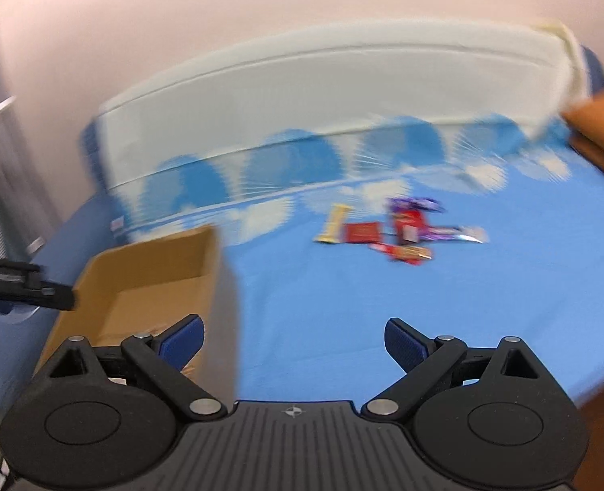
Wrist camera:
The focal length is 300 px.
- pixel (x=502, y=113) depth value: 26.6 inches
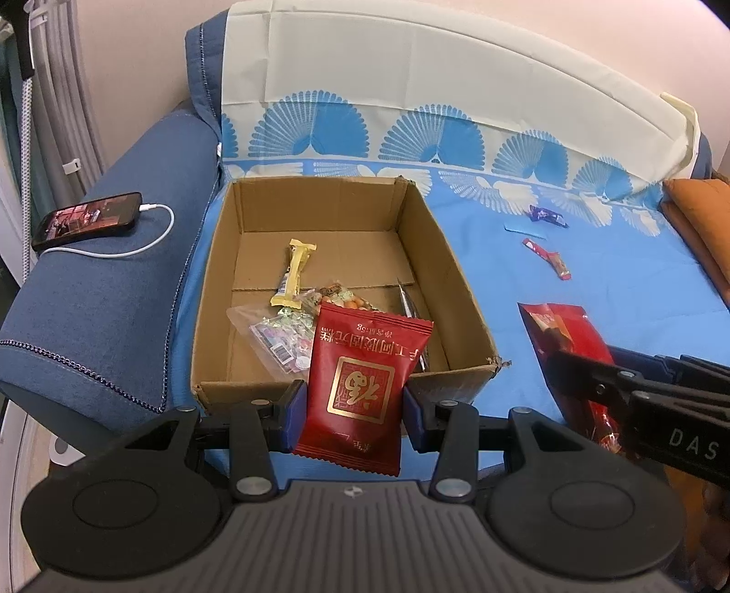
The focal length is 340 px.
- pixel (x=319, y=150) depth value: 28.1 inches
